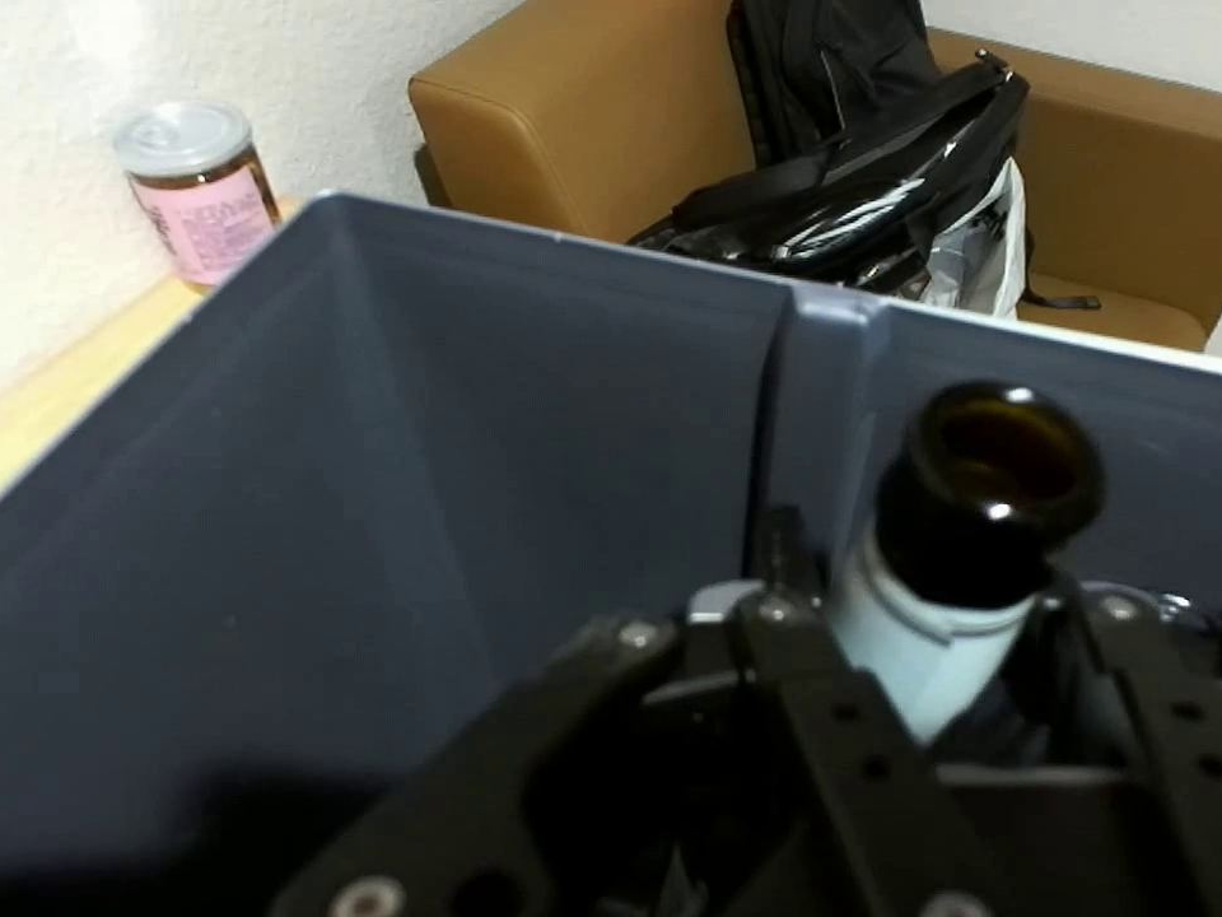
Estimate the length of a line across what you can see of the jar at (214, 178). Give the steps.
Actual size ≈ 8.5 cm
Edges: (147, 215), (258, 155)
Apparent size = √((258 - 147)² + (215 - 155)²) = 126 px
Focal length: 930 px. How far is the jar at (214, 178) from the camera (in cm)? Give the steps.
Depth = focal length × actual size / apparent size = 930 × 8.5 / 126 = 62.7 cm
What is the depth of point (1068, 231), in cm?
120.8
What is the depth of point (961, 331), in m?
0.163
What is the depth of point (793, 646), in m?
0.118
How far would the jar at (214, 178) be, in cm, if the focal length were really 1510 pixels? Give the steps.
Depth = focal length × actual size / apparent size = 1510 × 8.5 / 126 = 101.9 cm
